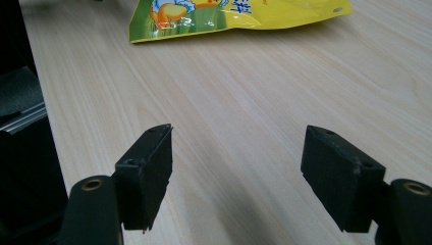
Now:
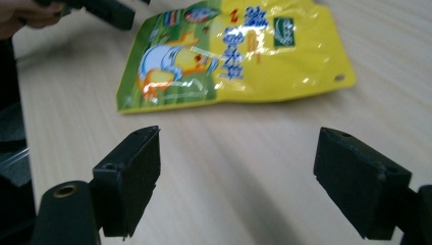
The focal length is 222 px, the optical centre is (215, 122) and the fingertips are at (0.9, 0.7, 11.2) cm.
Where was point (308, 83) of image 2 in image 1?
[309, 15]
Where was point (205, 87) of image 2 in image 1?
[216, 19]
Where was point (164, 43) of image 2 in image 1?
out of view
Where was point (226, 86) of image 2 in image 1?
[236, 18]
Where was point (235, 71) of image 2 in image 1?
[244, 8]
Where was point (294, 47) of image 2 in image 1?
out of view
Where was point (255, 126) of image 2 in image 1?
[260, 53]
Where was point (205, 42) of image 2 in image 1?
out of view
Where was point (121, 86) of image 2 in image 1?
[134, 17]
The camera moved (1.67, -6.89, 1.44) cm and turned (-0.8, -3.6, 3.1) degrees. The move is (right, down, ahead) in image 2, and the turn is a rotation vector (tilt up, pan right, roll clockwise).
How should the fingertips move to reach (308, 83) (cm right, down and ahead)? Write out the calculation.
Match in image 1: (309, 15)
Lens distortion: small
Without the rotation = (309, 15) rotated by (0.8, 3.6, -3.1) degrees = (320, 3)
Disparity in y = 3 − 83 = -80 px
Pixels from centre = 3 − 122 = -119 px
Depth = (focal length × move down − pixels from centre × move ahead) ÷ disparity = (222 × (-6.89) − (-119) × 1.44) ÷ (-80) = (-1529.58 − (-171.36)) ÷ (-80) = -1358.22 ÷ (-80) = 17.0 cm
Right of the camera = (x − centre x) × depth ÷ focal length = (308 − 215) × 17.0 ÷ 222 = 7.1 cm
Down from the camera = (y − centre y) × depth ÷ focal length = (83 − 122) × 17.0 ÷ 222 = -3.0 cm
From the fingertips = (right, down, depth) − fingertips = (7.1, -3.0, 17.0) − (0.9, 0.7, 11.2) = (6.2, -3.7, 5.8) cm
Would the fingertips close on that exact spot? no
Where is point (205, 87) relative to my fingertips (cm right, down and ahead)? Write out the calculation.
Match in image 1: (216, 19)
Lens distortion: small
Without the rotation = (216, 19) rotated by (0.8, 3.6, -3.1) degrees = (224, 15)
Disparity in y = 15 − 87 = -72 px
Pixels from centre = 15 − 122 = -107 px
Depth = (focal length × move down − pixels from centre × move ahead) ÷ disparity = (222 × (-6.89) − (-107) × 1.44) ÷ (-72) = (-1529.58 − (-154.08)) ÷ (-72) = -1375.5 ÷ (-72) = 19.1 cm
Right of the camera = (x − centre x) × depth ÷ focal length = (205 − 215) × 19.1 ÷ 222 = -0.9 cm
Down from the camera = (y − centre y) × depth ÷ focal length = (87 − 122) × 19.1 ÷ 222 = -3.0 cm
From the fingertips = (right, down, depth) − fingertips = (-0.9, -3.0, 19.1) − (0.9, 0.7, 11.2) = (-1.8, -3.7, 7.9) cm
Would the fingertips close on that exact spot? no
